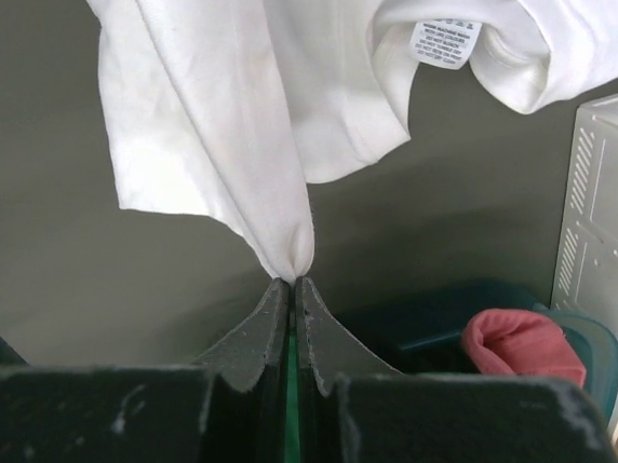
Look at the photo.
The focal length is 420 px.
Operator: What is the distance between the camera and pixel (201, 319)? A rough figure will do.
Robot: 33 centimeters
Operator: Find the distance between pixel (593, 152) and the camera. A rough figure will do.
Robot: 27 centimeters
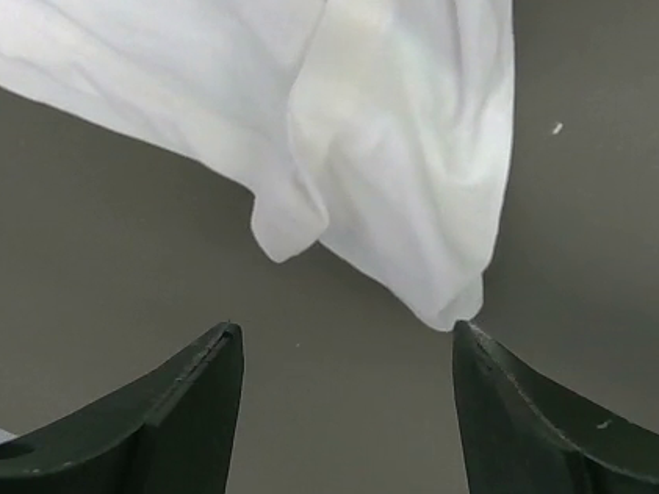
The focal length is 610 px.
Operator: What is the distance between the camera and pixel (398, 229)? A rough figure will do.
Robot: 21 centimeters
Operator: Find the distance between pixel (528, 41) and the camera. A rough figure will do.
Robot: 19 centimeters
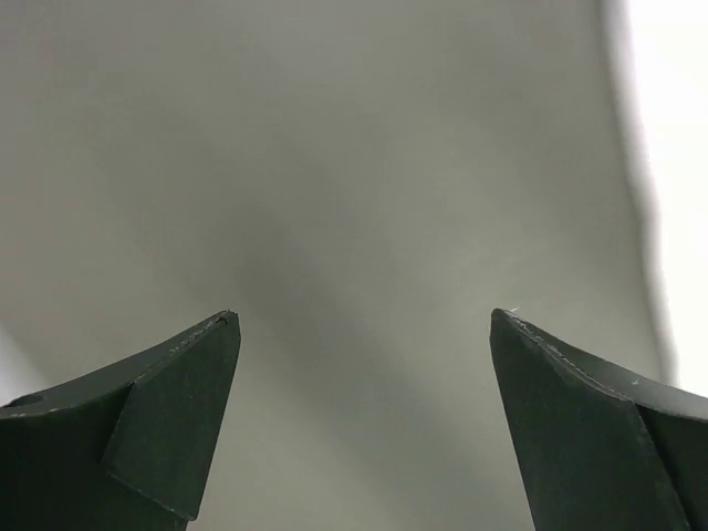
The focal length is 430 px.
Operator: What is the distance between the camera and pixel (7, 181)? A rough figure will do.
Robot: 30 centimeters
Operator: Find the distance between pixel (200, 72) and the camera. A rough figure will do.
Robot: 28 centimeters
